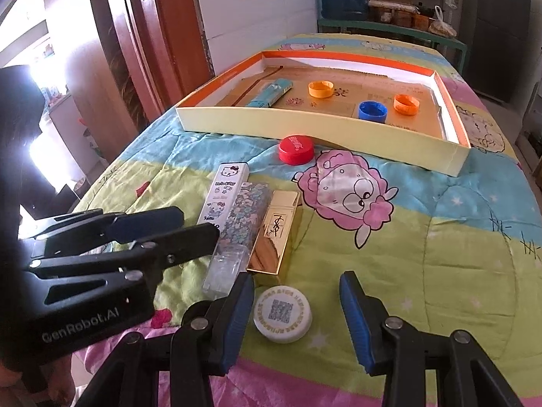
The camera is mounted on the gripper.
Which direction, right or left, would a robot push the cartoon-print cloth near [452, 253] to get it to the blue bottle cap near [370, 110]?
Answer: Left
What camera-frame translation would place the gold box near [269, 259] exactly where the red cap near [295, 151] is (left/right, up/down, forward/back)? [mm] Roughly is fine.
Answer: Right: 13 millimetres, up: 76 millimetres, forward: 63 millimetres
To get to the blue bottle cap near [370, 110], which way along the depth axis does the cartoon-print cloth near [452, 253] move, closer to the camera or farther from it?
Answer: Farther
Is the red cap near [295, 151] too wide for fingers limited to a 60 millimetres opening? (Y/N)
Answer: N
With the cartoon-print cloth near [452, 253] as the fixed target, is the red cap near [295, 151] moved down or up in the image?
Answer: Down
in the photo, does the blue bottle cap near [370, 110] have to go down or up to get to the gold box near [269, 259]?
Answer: Down
